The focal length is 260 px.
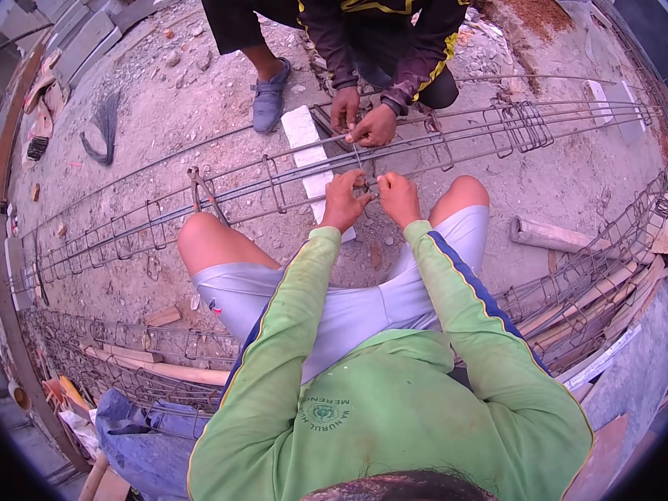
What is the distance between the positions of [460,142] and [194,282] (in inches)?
32.86

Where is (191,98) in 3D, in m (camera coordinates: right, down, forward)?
(-0.562, -0.568, 0.751)

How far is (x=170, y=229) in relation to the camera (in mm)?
809

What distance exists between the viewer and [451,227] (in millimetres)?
488

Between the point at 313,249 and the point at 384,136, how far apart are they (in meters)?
0.293

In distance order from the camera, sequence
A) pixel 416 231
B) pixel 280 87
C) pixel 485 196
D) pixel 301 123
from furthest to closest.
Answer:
pixel 280 87 → pixel 301 123 → pixel 485 196 → pixel 416 231

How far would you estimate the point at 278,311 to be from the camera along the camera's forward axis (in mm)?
358

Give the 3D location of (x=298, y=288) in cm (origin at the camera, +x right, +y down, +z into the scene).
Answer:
(-5.5, 6.1, 40.2)

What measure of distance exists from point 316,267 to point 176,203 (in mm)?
695

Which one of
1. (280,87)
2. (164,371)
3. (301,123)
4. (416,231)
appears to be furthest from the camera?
(164,371)

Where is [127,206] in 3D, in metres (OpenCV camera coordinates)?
(-0.871, -0.143, 0.812)

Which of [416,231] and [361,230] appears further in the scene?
[361,230]

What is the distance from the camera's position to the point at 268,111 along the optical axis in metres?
0.707

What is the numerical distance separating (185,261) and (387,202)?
0.405 metres

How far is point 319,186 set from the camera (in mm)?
581

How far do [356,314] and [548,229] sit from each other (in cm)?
69.4

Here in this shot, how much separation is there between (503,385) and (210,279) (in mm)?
473

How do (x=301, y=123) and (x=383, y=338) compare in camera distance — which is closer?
(x=383, y=338)

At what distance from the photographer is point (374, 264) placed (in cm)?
77.0

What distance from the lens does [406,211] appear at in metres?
0.467

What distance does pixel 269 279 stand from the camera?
43.9 centimetres

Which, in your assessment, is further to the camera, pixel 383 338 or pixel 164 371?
pixel 164 371

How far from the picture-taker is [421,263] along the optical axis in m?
0.443
